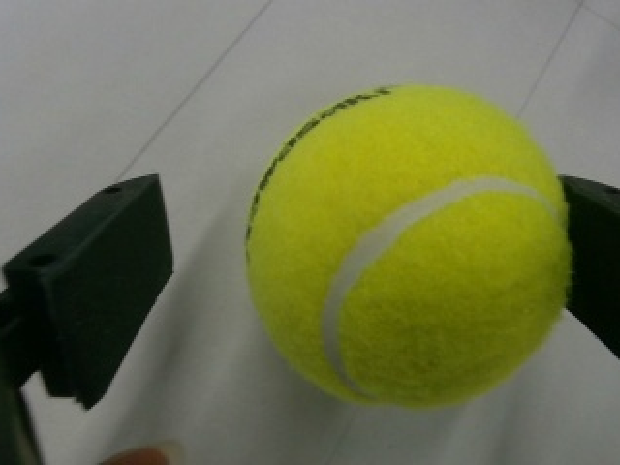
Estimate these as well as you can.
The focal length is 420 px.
The camera is separated from the surface at column 374, row 320 by 0.06 metres.
The surface at column 274, row 436 has a depth from the camera of 0.11 metres.
Ranking the surface at column 43, row 200 and the surface at column 574, row 223 by depth, the farther comes out as the surface at column 43, row 200.
The scene depth at the surface at column 522, row 371 is 0.12 metres.
From the lens, the surface at column 465, row 248 is about 0.06 metres away.
The distance from the camera to the surface at column 144, row 398 is 0.11 metres.
